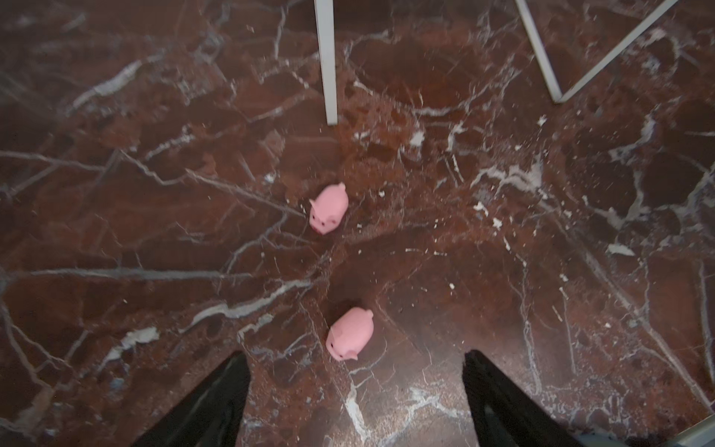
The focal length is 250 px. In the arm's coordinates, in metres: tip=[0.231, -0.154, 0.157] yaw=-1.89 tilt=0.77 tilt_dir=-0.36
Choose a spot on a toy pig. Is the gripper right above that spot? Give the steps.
Toy pig: pixel (351, 331)
Going straight down, the gripper lands at: (347, 334)
Offset right in the image ≈ 0.003 m
Offset up in the image ≈ 0.002 m
Image right, in the arm's axes = (cos(yaw), sin(yaw)) = (cos(-1.89), sin(-1.89)) = (-0.314, -0.949)
Image up, in the arm's axes = (-sin(yaw), cos(yaw)) = (0.949, -0.314)
Move = offset right * image right + offset up * image up = 0.003 * (-0.314, -0.949) + 0.002 * (0.949, -0.314) = (0.001, -0.003) m
Target = tip + move = (0.231, -0.154) + (0.001, -0.003) = (0.232, -0.157) m
Length of the move = sqrt(0.001^2 + (-0.003)^2) = 0.003 m
Lined up (within 0.02 m)? 0.003 < 0.02, so yes
